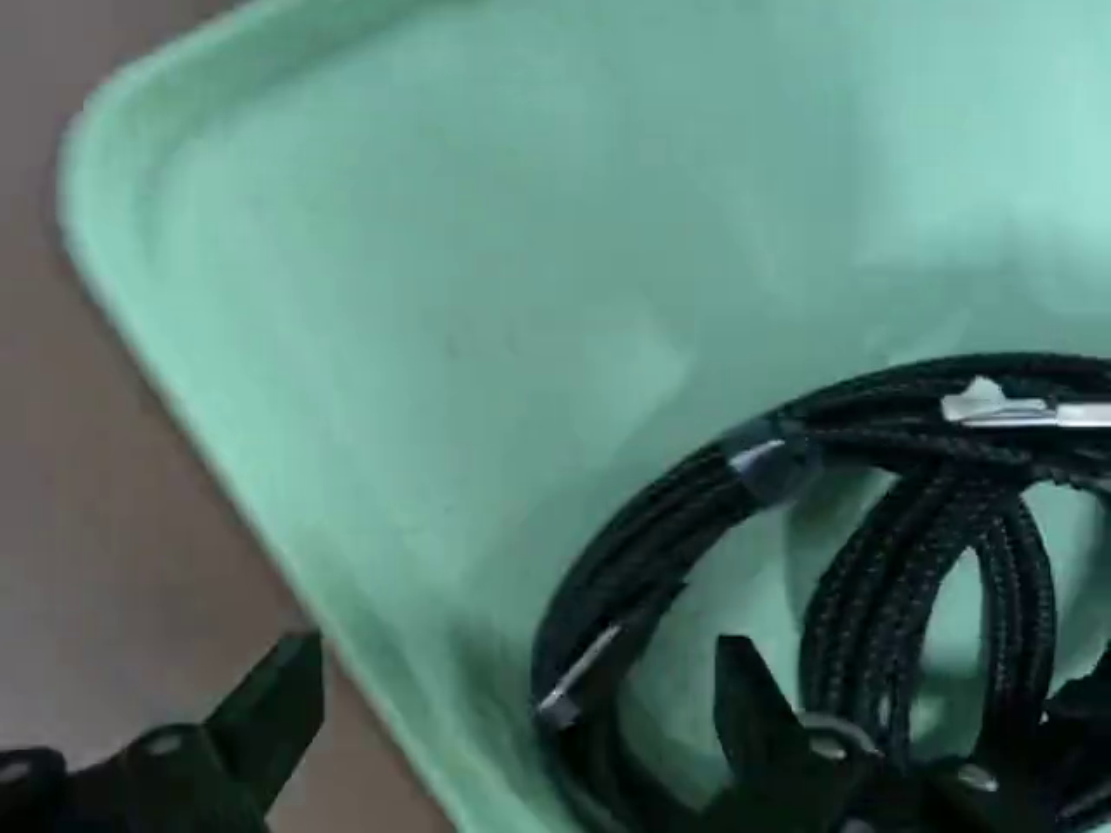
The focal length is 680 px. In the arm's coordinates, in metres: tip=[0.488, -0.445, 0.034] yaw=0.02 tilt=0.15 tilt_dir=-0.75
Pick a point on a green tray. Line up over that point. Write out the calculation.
Green tray: pixel (445, 264)
Going straight down, the gripper lands at: (517, 579)
Gap right in the image ≈ -0.015 m
Gap up in the image ≈ 0.086 m
Image right, in the arm's axes = (cos(yaw), sin(yaw)) = (cos(0.02), sin(0.02)) = (1.000, 0.020)
Image up, in the arm's axes = (-sin(yaw), cos(yaw)) = (-0.020, 1.000)
Move = gap right × image right + gap up × image up = -0.015 × (1.000, 0.020) + 0.086 × (-0.020, 1.000) = (-0.017, 0.086) m
Goal = tip + move = (0.488, -0.445) + (-0.017, 0.086) = (0.471, -0.359) m
Length of the move = √((-0.017)² + 0.086²) = 0.088 m
Already lined up (within 0.02 m)? 0.088 ≥ 0.02, so no
